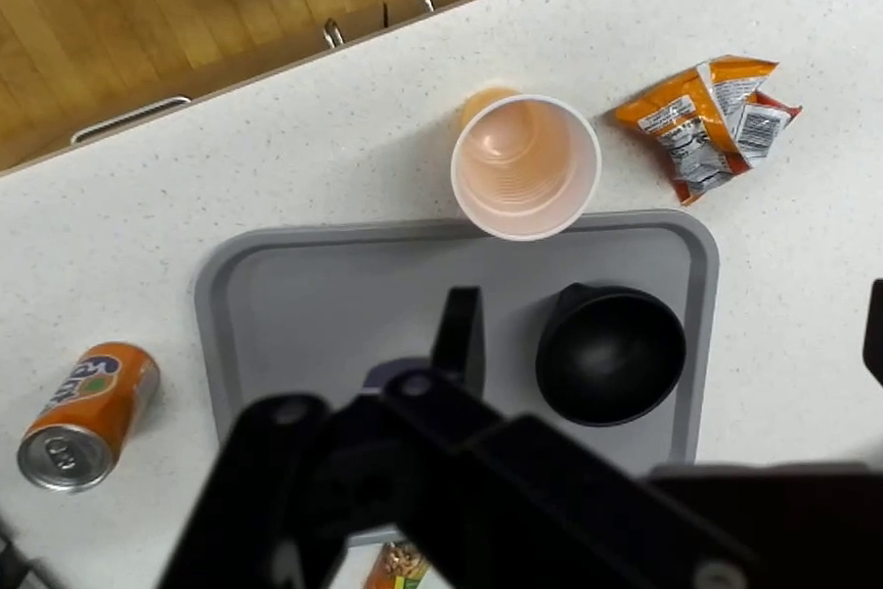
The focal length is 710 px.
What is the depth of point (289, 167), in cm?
51.9
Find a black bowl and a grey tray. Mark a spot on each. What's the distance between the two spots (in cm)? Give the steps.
Black bowl: at (610, 355), depth ≈ 60.7 cm
Grey tray: at (320, 296), depth ≈ 55.8 cm
Gap across the image ≈ 23.8 cm
Depth gap = 60.7 − 55.8 = 4.9 cm
Straight-line distance = √(gap across the image² + depth gap²) = √(23.8² + 4.9²) = 24.3 cm
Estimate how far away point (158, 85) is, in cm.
127.8
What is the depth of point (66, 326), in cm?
52.9
